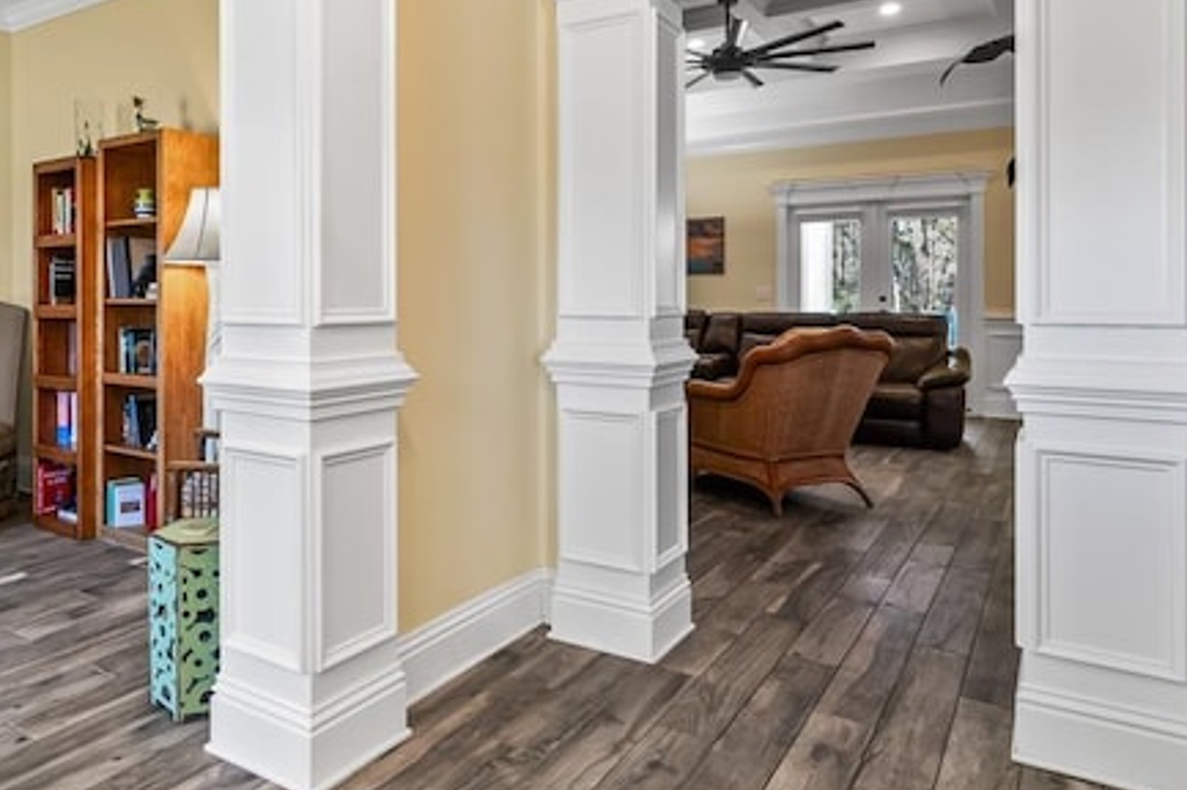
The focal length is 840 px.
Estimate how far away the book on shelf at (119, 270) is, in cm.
418.0
